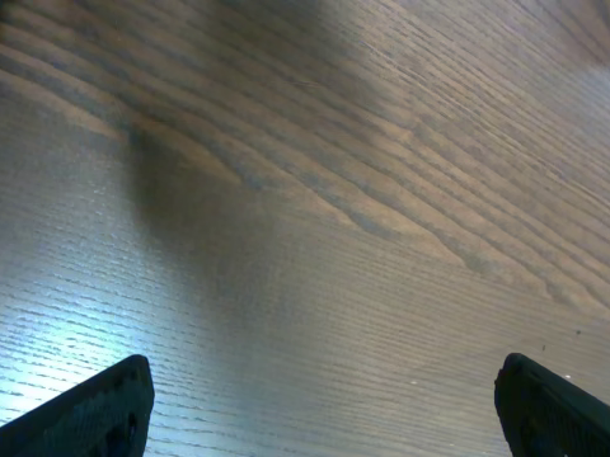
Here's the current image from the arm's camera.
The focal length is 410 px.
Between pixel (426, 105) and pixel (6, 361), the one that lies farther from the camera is pixel (426, 105).
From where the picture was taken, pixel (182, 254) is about 22 centimeters away.
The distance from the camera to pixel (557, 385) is 7 centimeters.
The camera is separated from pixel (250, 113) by 23 centimeters.
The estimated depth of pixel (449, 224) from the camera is 27 centimeters.
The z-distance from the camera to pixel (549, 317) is 31 centimeters.
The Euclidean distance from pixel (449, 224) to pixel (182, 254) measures 17 centimeters.
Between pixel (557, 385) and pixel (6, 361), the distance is 22 centimeters.
